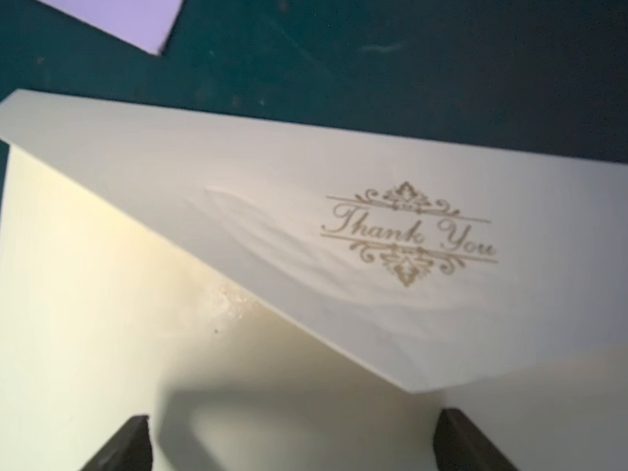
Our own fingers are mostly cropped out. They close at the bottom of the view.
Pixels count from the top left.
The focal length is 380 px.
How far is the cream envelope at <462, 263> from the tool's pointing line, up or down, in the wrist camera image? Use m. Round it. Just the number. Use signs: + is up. 0.04
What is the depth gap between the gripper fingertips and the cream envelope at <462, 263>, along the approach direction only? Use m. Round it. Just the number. 0.02
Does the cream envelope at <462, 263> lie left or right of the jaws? right
